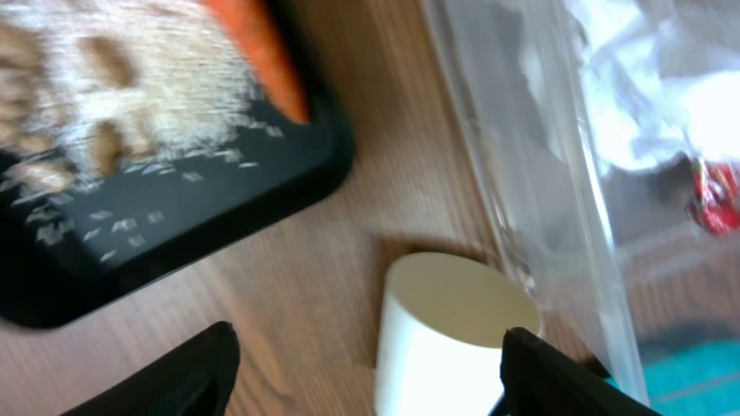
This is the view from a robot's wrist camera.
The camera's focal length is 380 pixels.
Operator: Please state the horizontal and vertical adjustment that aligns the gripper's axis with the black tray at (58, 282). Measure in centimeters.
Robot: Shift 17.6 centimeters to the left and 5.7 centimeters down.
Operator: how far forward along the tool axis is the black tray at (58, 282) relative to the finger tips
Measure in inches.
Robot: Around 3.9 inches to go.
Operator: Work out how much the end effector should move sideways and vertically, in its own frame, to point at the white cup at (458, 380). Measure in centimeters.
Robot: The in-plane displacement from the gripper axis to the white cup at (458, 380) amounts to 3.8 centimeters to the right and 6.5 centimeters down.
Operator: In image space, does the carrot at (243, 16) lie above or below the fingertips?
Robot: The carrot at (243, 16) appears above the fingertips in the photo.
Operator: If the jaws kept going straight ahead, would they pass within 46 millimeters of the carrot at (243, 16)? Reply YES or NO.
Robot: NO
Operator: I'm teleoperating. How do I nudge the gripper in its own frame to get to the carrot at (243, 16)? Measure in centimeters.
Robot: Measured from the fingertips in the gripper frame, the carrot at (243, 16) lies 5.5 centimeters to the left, 7.6 centimeters up and 11.1 centimeters forward.
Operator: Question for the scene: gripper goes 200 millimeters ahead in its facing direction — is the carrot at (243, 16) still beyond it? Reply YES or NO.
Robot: NO
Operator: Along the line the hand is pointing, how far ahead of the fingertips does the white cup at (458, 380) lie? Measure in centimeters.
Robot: 4.1 centimeters in the pointing direction.
